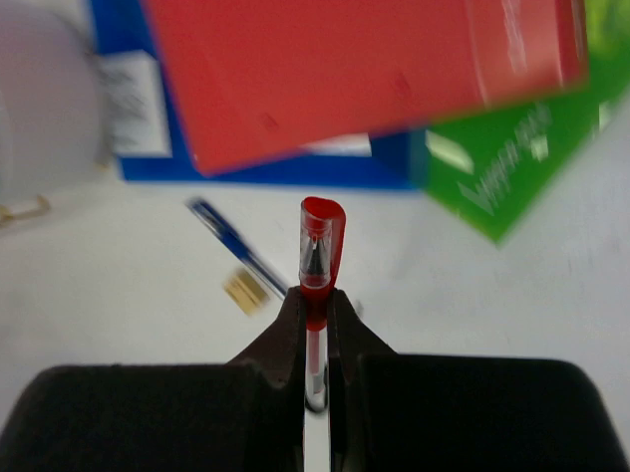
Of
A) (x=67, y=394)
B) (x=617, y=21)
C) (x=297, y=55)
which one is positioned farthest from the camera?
(x=297, y=55)

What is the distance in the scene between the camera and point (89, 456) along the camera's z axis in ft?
0.096

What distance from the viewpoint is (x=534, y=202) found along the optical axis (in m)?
0.221

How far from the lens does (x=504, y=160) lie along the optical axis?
0.219 m

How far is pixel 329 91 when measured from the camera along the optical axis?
0.241m

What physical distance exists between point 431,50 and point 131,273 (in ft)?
1.112

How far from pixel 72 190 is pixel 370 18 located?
34.0cm

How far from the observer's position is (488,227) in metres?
0.234

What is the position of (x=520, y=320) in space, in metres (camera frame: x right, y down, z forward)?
(0.131, 0.053, 0.245)

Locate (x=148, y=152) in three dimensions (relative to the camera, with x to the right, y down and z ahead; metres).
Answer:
(-0.137, -0.069, 0.324)

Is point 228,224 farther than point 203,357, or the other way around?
point 203,357

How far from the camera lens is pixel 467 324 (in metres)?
0.260

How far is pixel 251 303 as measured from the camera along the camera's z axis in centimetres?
32.3

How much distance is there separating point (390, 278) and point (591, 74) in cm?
16.3

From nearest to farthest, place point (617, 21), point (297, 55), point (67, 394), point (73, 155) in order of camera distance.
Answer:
point (67, 394), point (617, 21), point (297, 55), point (73, 155)

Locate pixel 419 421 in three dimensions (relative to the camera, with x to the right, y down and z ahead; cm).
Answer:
(0.8, 1.5, 3.0)

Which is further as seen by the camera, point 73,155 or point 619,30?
point 73,155

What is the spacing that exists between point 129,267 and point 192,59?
0.713 ft

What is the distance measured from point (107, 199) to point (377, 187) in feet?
0.893

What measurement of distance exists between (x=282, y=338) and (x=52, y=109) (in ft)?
0.853

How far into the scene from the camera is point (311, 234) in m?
0.110

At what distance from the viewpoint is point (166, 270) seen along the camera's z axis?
1.219ft

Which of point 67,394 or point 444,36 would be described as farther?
point 444,36
